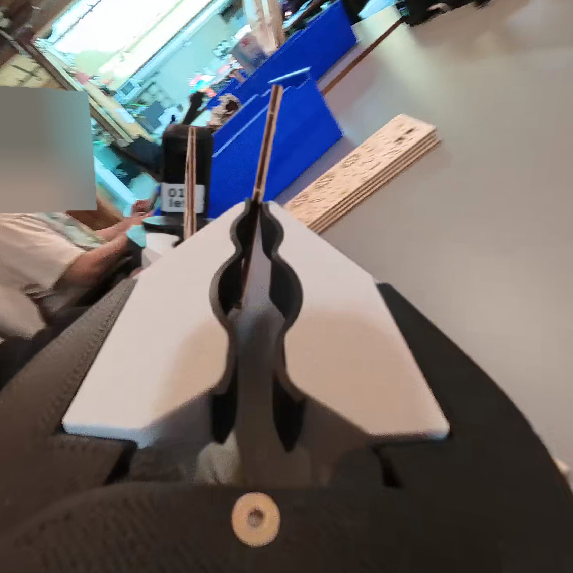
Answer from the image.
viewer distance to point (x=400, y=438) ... 6.8 cm
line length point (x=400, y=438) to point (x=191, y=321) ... 4.4 cm
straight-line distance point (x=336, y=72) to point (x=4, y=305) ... 104.1 cm
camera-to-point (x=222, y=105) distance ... 111.4 cm
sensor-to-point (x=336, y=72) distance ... 85.8 cm
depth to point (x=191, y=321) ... 8.4 cm
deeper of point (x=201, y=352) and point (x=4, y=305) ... point (x=4, y=305)
